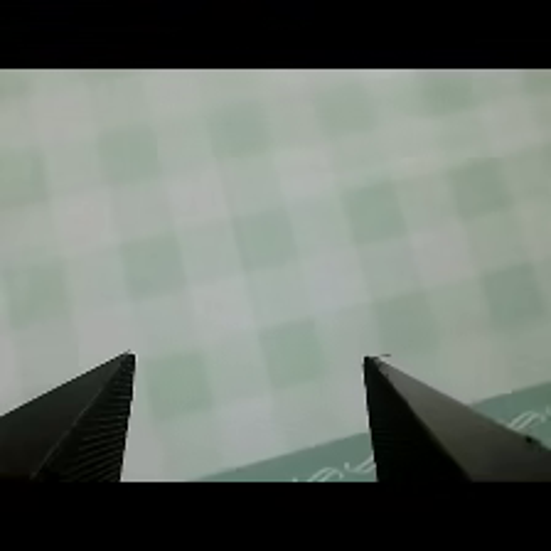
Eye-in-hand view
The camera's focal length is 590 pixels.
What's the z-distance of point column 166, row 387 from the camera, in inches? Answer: 15 inches
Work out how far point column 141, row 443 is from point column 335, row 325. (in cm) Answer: 14 centimeters
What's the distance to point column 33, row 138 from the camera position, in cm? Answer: 40 centimeters
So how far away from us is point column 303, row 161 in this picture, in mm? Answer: 406 millimeters
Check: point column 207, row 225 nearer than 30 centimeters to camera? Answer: no
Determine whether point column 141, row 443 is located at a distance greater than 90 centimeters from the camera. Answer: no
